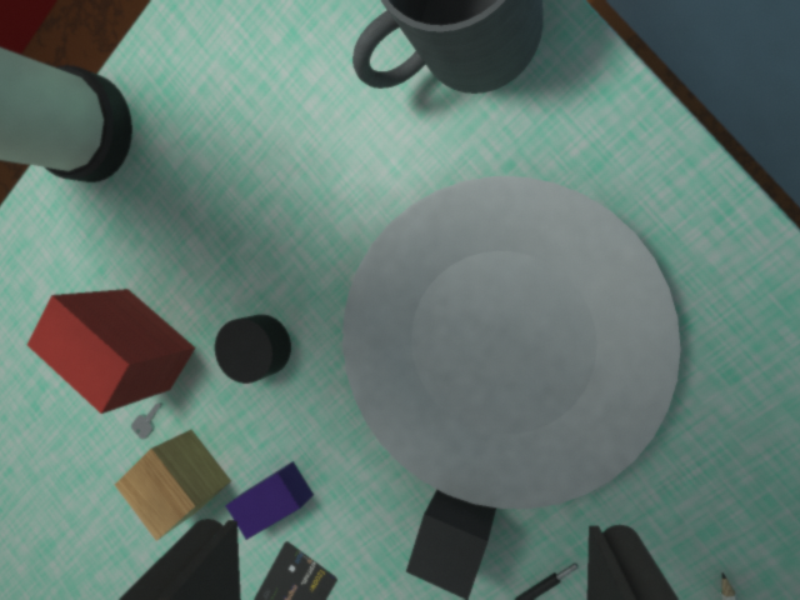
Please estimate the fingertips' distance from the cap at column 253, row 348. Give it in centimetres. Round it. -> Around 30 centimetres to the cap at column 253, row 348.
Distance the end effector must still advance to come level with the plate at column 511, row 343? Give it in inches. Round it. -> That'd be 9 inches.
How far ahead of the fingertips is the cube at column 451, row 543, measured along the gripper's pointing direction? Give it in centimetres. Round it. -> 21 centimetres in the pointing direction.
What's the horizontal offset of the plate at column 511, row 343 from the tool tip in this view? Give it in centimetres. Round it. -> 4 centimetres to the right, approximately.
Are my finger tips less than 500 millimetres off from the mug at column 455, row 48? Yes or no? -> Yes.
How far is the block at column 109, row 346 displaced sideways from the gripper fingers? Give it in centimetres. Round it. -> It comes to 24 centimetres to the left.
